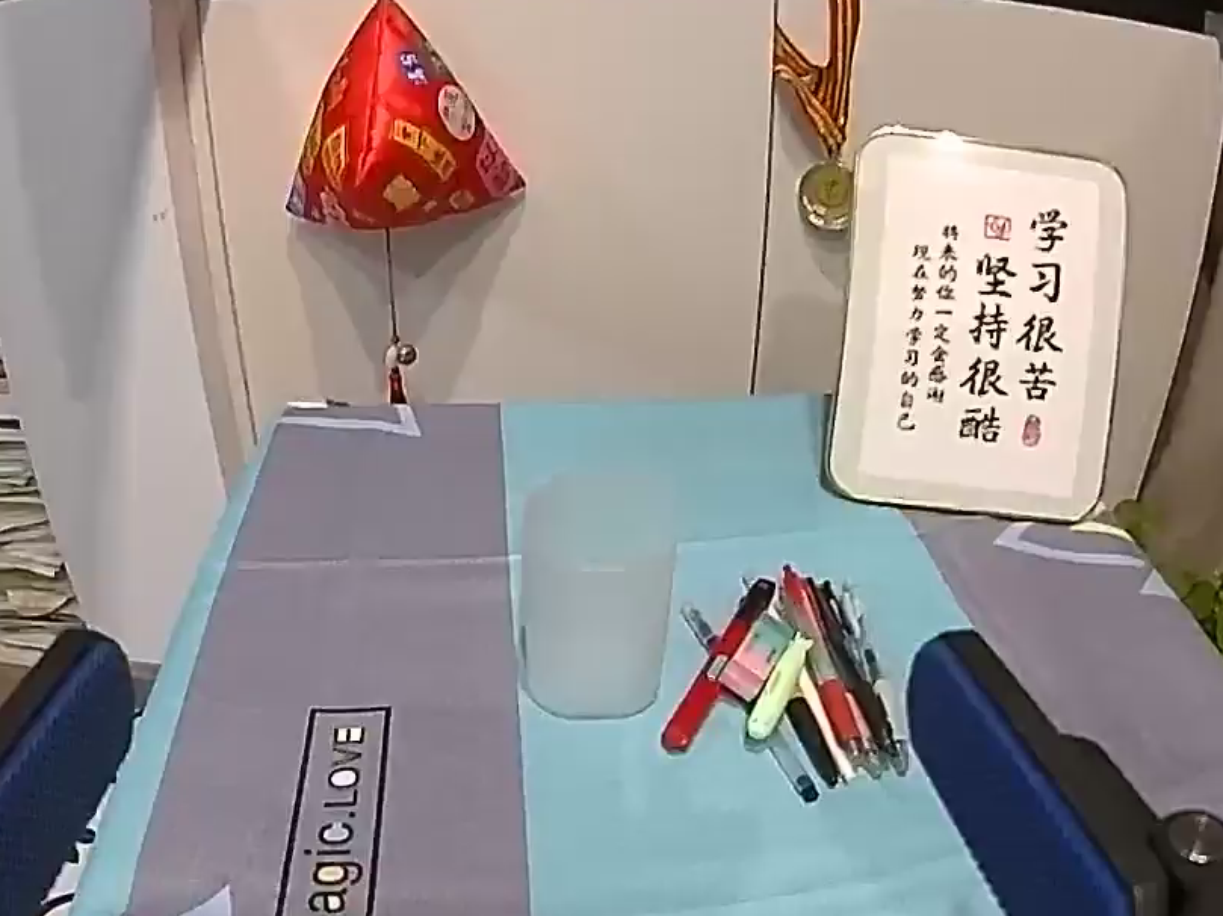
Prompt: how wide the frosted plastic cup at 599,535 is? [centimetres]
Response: Probably around 6.5 centimetres.

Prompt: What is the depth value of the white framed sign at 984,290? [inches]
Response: I'd estimate 21.8 inches.

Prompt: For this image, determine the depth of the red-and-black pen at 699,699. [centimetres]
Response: I'd say 41.9 centimetres.

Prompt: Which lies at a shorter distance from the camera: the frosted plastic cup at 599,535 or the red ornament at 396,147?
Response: That would be the frosted plastic cup.

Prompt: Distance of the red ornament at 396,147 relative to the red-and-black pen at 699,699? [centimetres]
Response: Looks like 46.2 centimetres.

